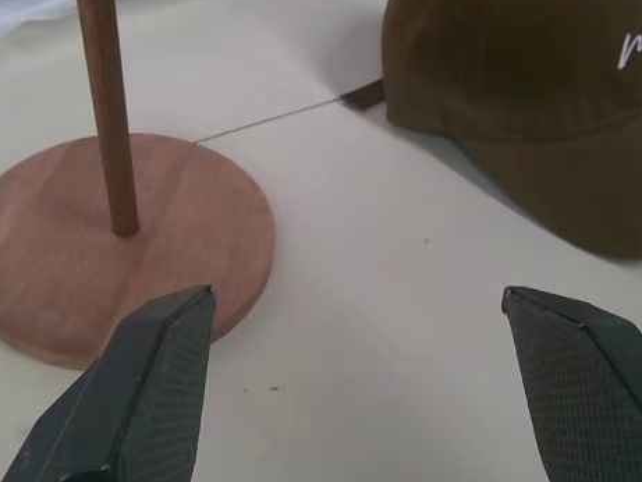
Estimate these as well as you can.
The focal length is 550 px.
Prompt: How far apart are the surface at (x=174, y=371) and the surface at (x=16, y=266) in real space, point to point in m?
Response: Estimated: 0.187 meters.

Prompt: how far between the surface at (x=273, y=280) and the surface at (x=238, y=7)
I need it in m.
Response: Close to 0.267 meters.

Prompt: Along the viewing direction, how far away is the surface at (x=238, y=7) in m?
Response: 0.429 meters from the camera.

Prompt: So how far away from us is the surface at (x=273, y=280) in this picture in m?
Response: 0.256 meters from the camera.

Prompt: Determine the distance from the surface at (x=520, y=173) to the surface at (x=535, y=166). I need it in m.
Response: The distance is about 0.009 meters.

